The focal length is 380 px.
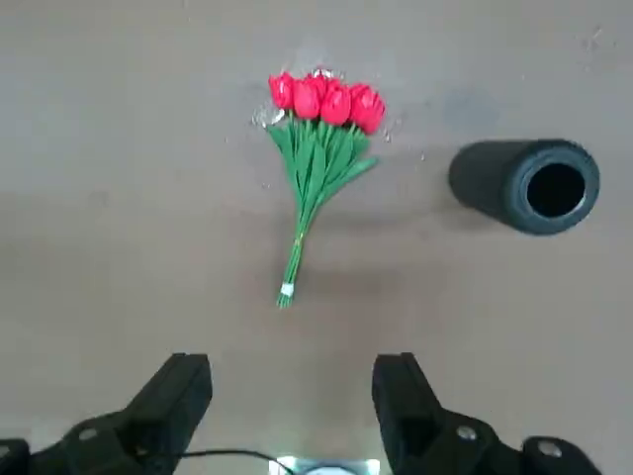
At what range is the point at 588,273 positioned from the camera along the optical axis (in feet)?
1.88

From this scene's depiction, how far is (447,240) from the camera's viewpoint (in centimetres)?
57.2

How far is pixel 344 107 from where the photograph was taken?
496 mm

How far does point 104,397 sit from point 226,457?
239 mm

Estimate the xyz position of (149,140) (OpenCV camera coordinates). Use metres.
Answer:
(-0.248, -0.149, 0.556)

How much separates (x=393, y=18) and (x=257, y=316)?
1.553ft

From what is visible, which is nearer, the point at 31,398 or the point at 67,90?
the point at 67,90

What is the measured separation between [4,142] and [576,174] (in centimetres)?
74.6

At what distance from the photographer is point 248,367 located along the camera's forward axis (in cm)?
63.5

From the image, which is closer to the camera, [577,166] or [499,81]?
[577,166]

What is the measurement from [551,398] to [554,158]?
464mm

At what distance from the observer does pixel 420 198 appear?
1.834 feet

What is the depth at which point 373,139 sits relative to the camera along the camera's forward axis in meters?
0.54

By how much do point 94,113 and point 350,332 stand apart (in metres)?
0.51

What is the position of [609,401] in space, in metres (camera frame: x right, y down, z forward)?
(0.475, 0.261, 0.621)

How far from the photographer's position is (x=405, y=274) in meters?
0.59

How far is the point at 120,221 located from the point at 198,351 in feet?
0.80

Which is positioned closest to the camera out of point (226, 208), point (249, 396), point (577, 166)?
point (577, 166)

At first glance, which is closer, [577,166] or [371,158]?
[577,166]

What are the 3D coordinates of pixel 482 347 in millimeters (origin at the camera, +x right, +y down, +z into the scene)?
(260, 170, 608)

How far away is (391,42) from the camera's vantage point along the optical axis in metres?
0.51

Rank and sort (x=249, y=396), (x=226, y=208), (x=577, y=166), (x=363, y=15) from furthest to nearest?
1. (x=249, y=396)
2. (x=226, y=208)
3. (x=363, y=15)
4. (x=577, y=166)

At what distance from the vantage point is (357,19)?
1.665ft
